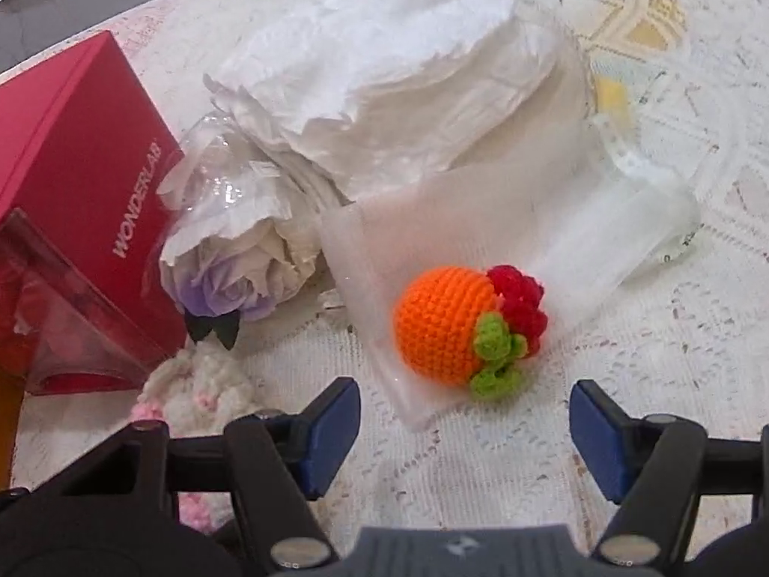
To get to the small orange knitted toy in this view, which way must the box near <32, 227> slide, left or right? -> right
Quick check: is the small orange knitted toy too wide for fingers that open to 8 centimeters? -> No
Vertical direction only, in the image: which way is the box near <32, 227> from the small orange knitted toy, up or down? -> up
